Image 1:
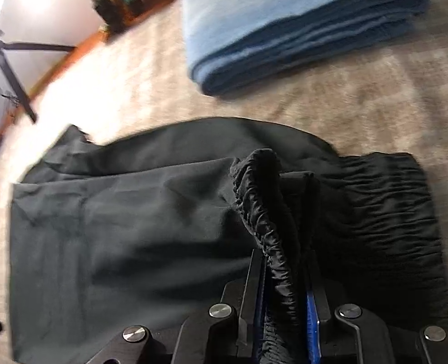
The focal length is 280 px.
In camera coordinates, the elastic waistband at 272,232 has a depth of 0.093 m.
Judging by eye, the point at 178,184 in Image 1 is 0.174 m from the camera.
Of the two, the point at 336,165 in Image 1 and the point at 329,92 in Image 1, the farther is the point at 329,92 in Image 1.
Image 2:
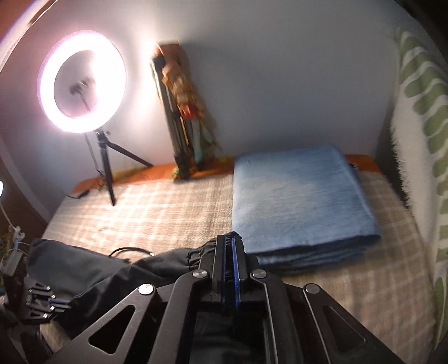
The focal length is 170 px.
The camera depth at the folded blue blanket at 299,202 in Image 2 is 0.255 m.
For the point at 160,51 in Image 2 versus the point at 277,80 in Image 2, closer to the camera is the point at 160,51 in Image 2.
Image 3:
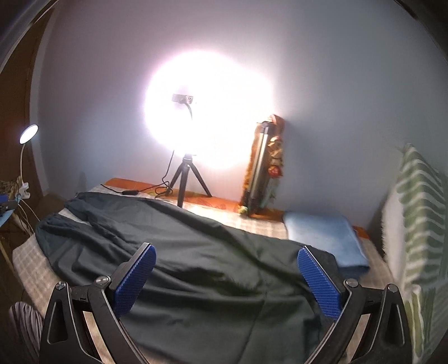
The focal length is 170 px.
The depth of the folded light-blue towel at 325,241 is 0.413 m.
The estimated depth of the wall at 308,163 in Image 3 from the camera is 0.511 m.
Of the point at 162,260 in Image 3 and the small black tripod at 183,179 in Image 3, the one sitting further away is the small black tripod at 183,179 in Image 3.
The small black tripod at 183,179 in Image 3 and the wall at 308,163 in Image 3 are 0.394 m apart.
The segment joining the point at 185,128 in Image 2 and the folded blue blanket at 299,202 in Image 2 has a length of 0.262 m.
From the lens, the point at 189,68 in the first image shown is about 0.230 m away.
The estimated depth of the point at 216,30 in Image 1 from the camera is 0.232 m.
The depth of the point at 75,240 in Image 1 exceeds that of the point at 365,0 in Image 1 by 0.049 m.
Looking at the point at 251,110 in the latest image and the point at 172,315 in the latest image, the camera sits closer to the point at 172,315 in the latest image.
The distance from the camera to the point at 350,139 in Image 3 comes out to 0.440 m.
